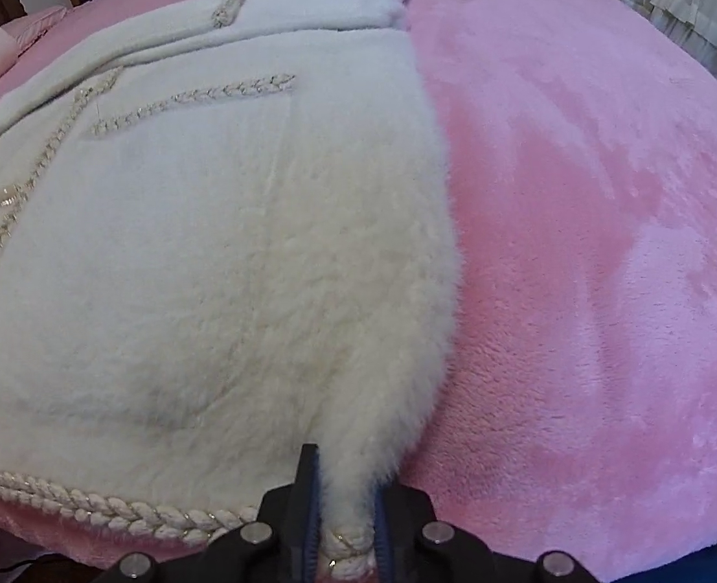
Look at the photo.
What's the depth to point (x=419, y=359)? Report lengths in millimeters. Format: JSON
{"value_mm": 110}
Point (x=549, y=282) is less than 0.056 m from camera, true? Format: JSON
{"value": false}
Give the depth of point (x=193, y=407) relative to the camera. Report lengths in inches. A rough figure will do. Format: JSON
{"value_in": 4}
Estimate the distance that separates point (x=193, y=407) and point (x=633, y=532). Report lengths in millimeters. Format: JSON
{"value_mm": 144}
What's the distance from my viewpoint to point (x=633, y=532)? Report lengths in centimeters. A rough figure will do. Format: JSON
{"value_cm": 8}
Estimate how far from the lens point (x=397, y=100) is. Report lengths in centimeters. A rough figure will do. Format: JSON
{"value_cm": 17}
